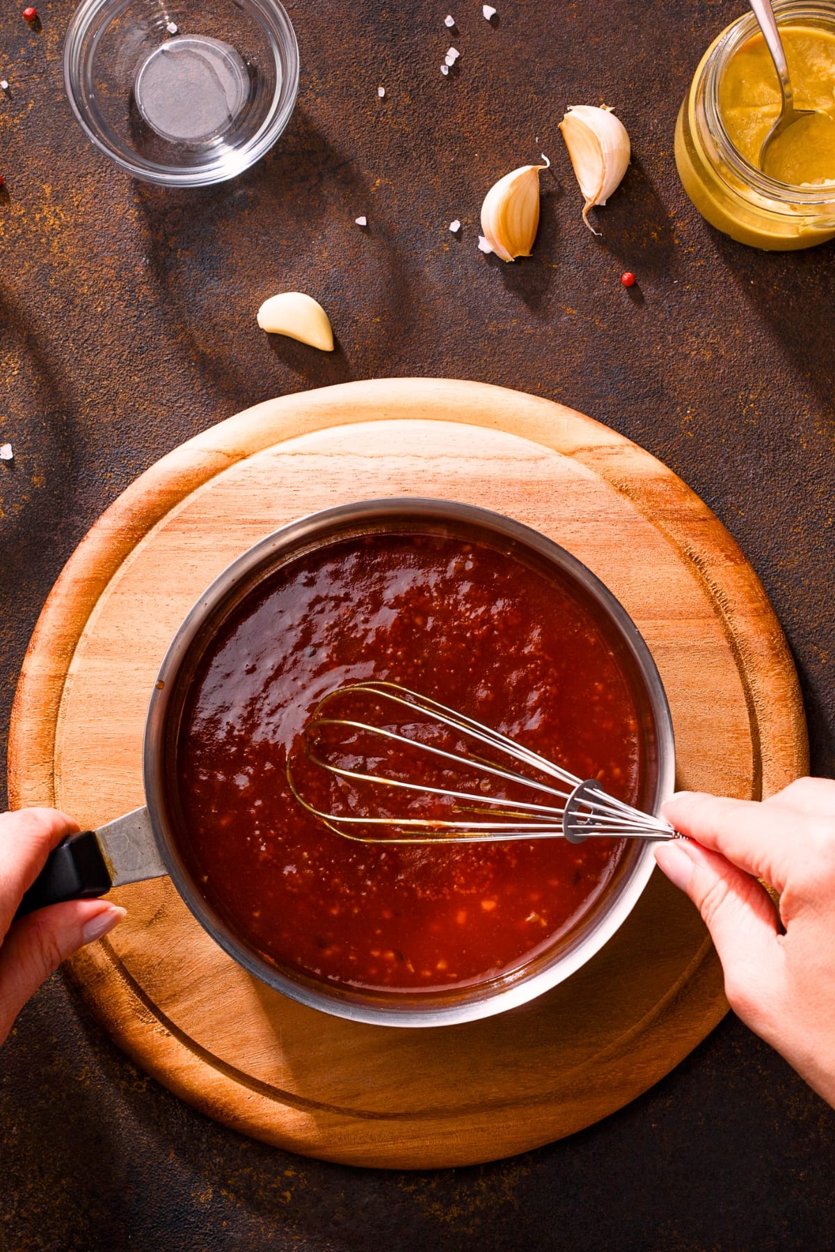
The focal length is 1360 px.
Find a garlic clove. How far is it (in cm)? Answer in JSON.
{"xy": [596, 151], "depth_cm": 46.8}
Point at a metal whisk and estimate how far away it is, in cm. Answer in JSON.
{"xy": [460, 807], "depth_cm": 39.3}
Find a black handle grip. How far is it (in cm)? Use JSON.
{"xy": [69, 874], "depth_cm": 38.0}
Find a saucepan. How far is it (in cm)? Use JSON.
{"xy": [170, 688], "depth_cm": 39.8}
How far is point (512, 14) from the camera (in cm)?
48.1
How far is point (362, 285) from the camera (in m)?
0.48
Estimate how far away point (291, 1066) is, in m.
0.43
